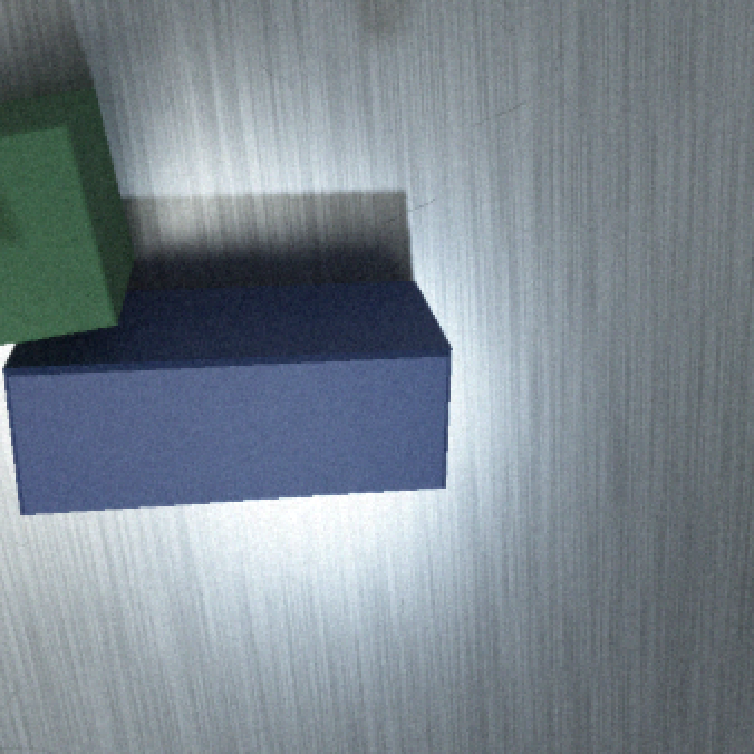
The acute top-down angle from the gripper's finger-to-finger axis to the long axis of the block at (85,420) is 0 deg.
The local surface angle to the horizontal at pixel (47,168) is 0 deg.
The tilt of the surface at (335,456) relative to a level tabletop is 0 deg.
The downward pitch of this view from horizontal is 63 deg.
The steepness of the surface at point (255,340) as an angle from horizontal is 90 deg.
